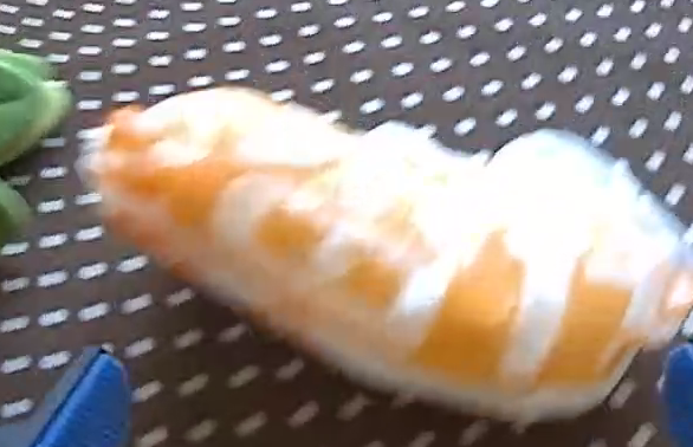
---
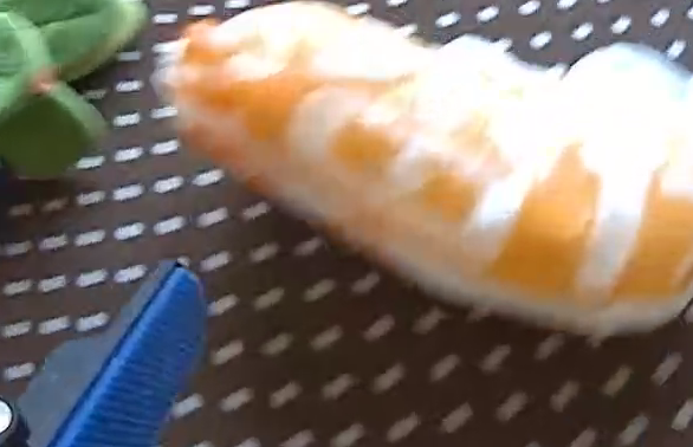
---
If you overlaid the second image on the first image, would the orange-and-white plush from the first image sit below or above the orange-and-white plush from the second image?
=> Below
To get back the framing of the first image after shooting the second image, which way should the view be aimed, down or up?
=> Up
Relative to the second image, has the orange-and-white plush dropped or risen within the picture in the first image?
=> Dropped
